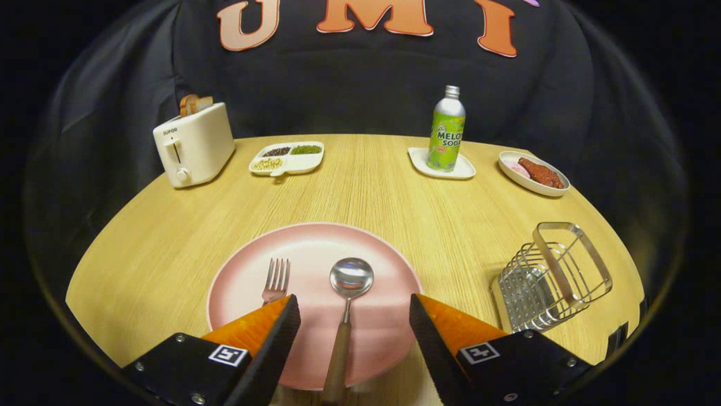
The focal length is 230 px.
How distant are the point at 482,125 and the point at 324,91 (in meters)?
0.555

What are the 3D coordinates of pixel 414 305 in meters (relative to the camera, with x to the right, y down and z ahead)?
(0.037, 0.080, 0.139)

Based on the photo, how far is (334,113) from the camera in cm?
69.8

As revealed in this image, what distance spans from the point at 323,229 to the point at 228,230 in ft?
0.497

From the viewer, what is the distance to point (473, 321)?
9.6cm

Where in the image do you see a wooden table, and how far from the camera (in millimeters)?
(391, 184), 408 millimeters

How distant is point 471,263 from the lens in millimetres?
245

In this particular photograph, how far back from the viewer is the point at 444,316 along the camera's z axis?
0.106 metres

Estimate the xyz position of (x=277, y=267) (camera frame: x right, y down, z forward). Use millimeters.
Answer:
(-90, 80, 228)

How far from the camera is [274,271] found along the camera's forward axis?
223mm

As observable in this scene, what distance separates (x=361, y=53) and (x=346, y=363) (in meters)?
0.789

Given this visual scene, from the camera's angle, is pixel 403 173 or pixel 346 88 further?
pixel 346 88

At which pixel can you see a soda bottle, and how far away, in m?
(446, 130), 0.385 m

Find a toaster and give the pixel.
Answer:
(195,144)

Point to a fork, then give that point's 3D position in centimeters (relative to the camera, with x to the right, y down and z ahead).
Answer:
(276, 280), at (-8.7, 9.2, 21.2)

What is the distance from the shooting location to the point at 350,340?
16.1 cm

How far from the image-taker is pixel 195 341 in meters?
0.059

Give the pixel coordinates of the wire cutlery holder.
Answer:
[551, 278]

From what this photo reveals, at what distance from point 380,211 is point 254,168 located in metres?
0.281

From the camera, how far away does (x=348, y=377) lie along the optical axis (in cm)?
12.6

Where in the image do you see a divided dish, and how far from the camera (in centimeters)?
(288, 157), 46.8 centimeters

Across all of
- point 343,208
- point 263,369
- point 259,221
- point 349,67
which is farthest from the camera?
point 349,67

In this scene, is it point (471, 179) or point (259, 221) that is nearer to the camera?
point (259, 221)
